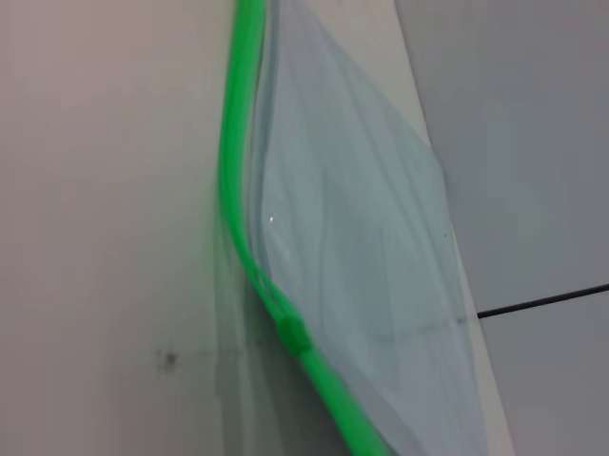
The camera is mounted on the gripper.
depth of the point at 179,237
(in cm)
20.9 centimetres

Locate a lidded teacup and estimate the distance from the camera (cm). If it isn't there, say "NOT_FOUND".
NOT_FOUND

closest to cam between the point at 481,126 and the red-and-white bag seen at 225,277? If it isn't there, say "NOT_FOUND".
NOT_FOUND

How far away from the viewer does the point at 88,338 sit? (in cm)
16.8 centimetres

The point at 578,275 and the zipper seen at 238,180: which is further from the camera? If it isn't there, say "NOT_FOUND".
the point at 578,275

